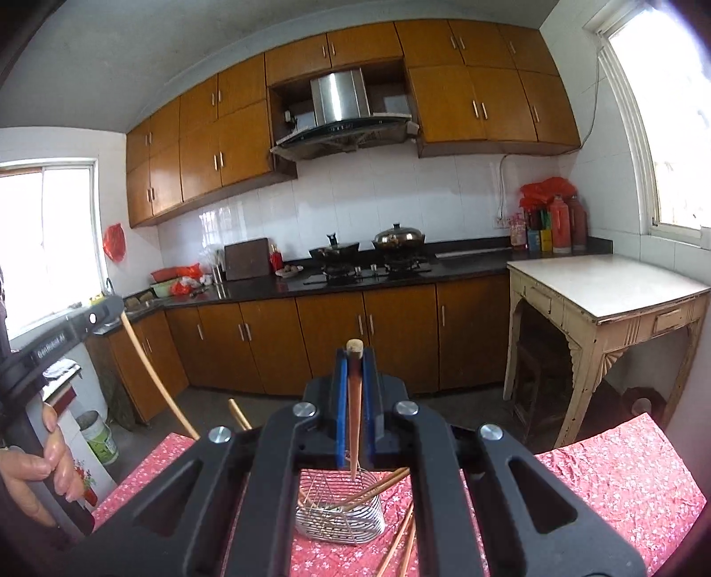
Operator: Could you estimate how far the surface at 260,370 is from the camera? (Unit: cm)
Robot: 165.3 cm.
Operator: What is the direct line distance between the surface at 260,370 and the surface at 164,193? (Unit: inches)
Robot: 61.6 in.
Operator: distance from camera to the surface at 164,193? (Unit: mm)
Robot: 1674 mm.
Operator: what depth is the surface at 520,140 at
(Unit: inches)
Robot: 47.5 in.
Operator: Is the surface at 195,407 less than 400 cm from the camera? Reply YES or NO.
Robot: YES.
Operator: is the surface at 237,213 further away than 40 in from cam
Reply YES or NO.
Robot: YES.
